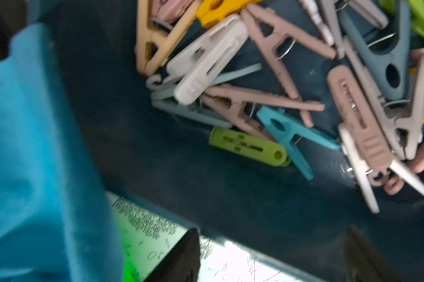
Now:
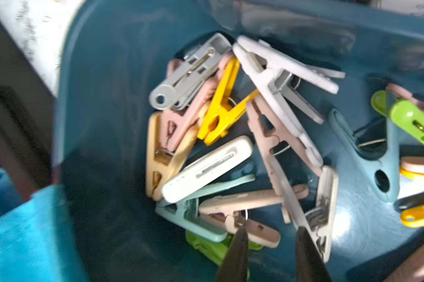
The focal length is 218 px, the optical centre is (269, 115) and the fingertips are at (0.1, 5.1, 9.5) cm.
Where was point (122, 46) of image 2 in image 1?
out of view
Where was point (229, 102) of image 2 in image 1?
out of view
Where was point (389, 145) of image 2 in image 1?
[400, 33]
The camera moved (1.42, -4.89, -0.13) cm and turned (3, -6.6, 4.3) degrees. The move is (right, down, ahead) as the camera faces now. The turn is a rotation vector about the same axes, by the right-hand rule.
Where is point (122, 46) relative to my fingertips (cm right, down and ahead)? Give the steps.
In image 1: out of view, so can't triangulate
Depth ~ 11.7 cm
Right of the camera ~ -7.9 cm
Down from the camera ~ -3.5 cm
Offset = (right, down, depth) - fingertips = (-7.9, -3.5, 11.7) - (0.1, 5.1, 9.5) = (-8.0, -8.6, 2.2) cm
If I closed now, would that point be between the fingertips? no
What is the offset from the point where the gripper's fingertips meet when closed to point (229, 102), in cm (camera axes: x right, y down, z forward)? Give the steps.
In image 1: out of view, so can't triangulate
Depth ~ 13.9 cm
Right of the camera = (x - centre x) * depth / focal length = (229 - 269) * 13.9 / 218 = -2.6 cm
Down from the camera = (y - centre y) * depth / focal length = (102 - 115) * 13.9 / 218 = -0.8 cm
Offset = (right, down, depth) - fingertips = (-2.6, -0.8, 13.9) - (0.1, 5.1, 9.5) = (-2.7, -5.9, 4.4) cm
If I closed now, would that point be between the fingertips? no
